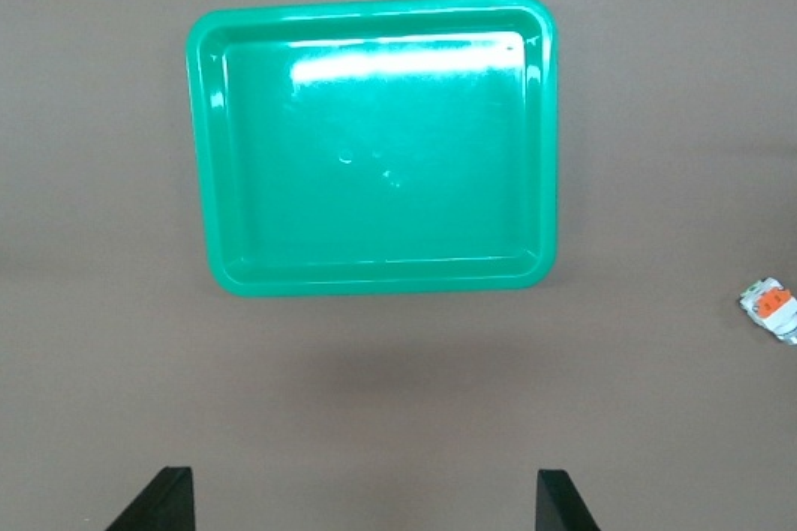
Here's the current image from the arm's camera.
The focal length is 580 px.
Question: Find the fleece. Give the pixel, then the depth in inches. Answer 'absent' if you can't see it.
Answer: absent

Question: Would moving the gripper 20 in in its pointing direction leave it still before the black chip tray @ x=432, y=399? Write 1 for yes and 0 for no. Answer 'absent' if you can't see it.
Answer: absent

